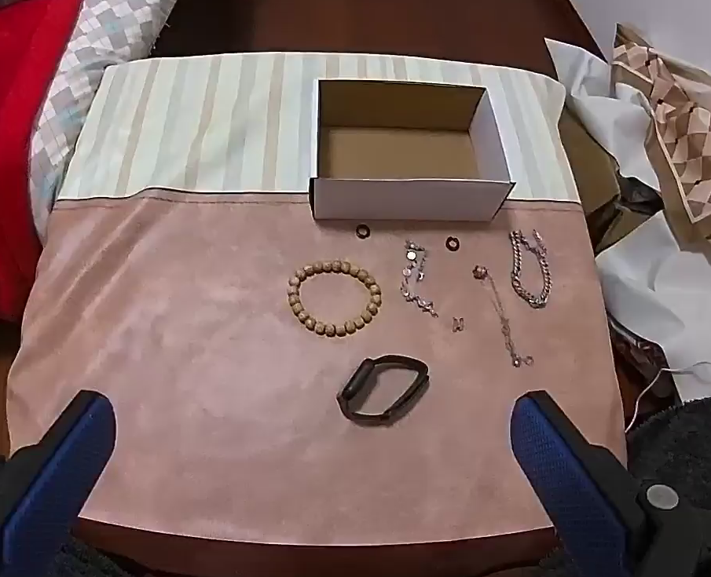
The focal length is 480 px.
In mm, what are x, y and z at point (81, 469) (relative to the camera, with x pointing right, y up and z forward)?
(-58, -40, 86)

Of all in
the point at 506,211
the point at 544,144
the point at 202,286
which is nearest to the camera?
the point at 202,286

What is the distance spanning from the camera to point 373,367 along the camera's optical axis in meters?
0.396

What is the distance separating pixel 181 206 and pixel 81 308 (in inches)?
5.44

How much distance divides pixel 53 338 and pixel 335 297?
10.30 inches

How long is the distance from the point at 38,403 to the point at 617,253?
92.3cm

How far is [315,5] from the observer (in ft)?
3.911

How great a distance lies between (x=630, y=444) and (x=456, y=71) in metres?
0.463

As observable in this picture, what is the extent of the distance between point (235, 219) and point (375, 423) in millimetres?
224

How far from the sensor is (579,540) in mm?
81

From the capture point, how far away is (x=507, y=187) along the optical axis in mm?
399

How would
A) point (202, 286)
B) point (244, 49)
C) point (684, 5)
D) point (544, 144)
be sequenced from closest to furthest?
point (202, 286)
point (544, 144)
point (684, 5)
point (244, 49)

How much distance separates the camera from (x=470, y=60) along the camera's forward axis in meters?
1.149

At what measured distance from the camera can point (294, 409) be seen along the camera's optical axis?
1.245ft

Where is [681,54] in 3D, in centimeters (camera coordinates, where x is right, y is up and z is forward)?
(73.7, 49.0, 79.0)

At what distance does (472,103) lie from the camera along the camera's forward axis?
0.455 metres

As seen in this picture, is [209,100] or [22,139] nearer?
[22,139]

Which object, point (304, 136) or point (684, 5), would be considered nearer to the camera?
point (304, 136)

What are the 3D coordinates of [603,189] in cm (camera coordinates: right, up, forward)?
(47.2, 17.6, 81.1)

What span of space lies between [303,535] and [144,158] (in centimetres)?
39.4

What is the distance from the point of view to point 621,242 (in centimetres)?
81.3

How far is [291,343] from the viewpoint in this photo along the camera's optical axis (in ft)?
1.311

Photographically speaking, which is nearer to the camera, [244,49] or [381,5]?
[244,49]
